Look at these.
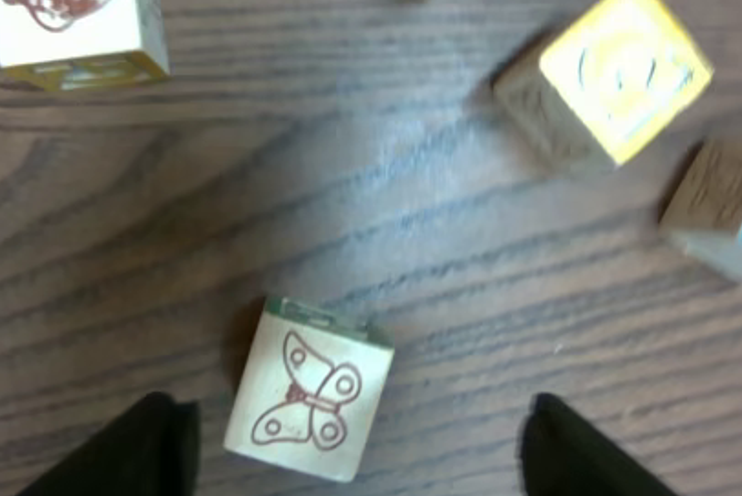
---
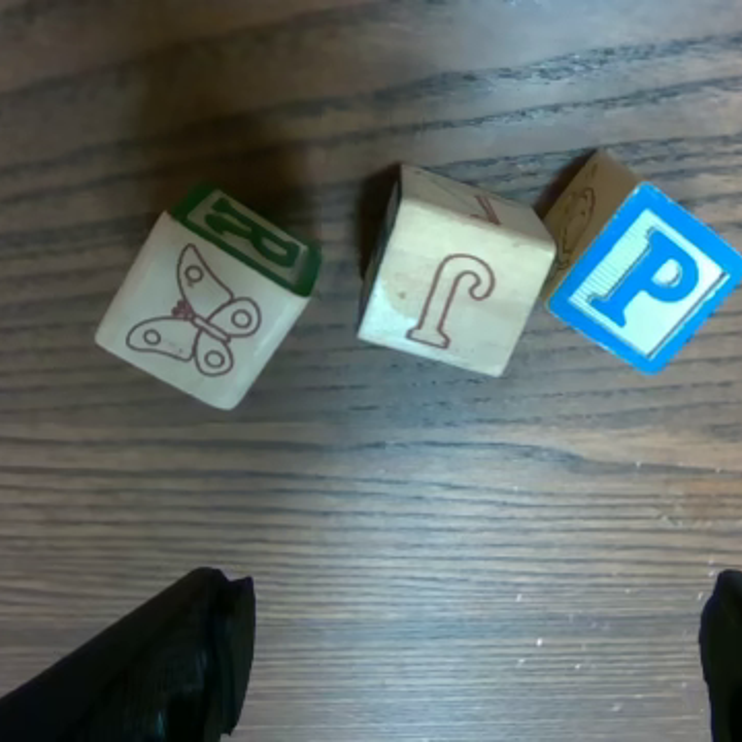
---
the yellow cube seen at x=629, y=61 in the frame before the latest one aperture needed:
3 cm
